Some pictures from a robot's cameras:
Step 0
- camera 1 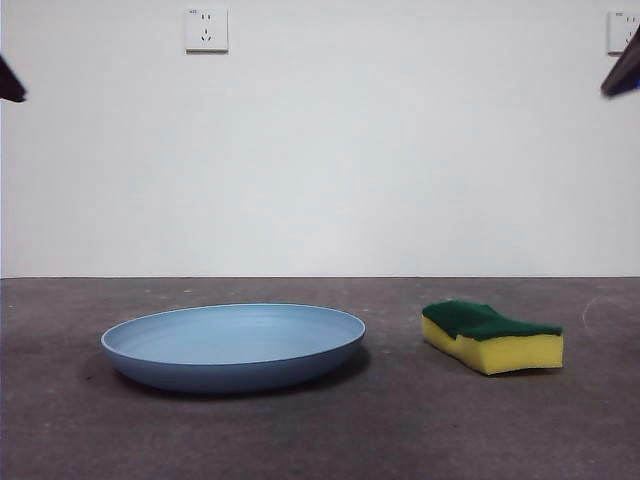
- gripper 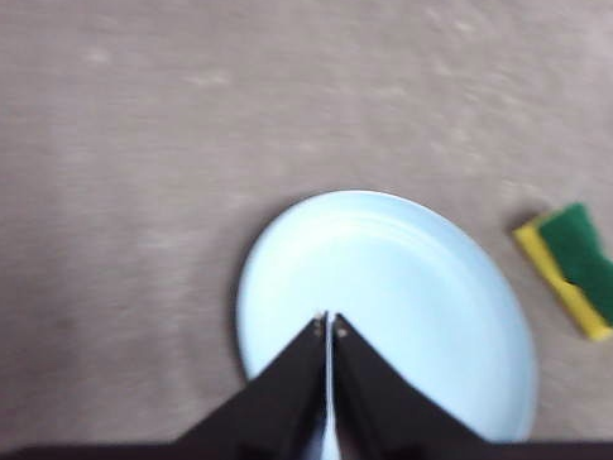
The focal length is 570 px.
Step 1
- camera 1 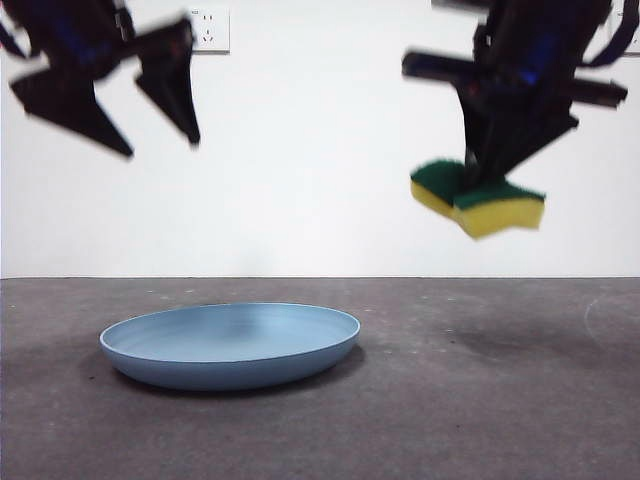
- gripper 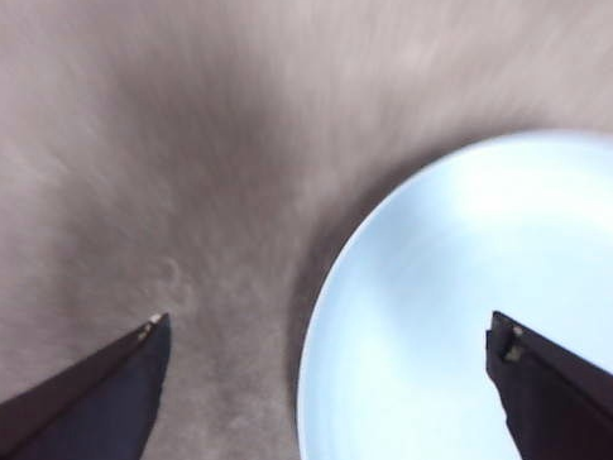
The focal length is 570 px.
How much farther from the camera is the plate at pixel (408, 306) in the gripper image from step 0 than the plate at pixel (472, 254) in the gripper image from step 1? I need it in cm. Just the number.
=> 15.7
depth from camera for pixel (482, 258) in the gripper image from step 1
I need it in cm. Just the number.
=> 23.4
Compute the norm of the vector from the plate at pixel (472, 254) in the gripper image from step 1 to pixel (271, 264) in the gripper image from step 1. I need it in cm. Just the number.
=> 8.3
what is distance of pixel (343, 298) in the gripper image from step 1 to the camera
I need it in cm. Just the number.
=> 21.4
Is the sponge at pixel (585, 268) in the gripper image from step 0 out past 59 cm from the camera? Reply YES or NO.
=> NO
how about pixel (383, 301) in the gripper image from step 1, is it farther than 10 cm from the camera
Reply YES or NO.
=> YES
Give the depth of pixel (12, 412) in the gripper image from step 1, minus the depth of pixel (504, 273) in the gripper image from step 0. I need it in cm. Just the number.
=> -36.1
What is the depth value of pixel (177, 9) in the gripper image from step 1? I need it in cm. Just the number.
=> 25.8
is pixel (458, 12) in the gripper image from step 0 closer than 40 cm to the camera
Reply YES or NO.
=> NO
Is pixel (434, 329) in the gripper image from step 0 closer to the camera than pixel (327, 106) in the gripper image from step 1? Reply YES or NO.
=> NO
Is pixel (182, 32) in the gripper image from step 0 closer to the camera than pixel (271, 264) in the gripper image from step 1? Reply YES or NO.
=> NO
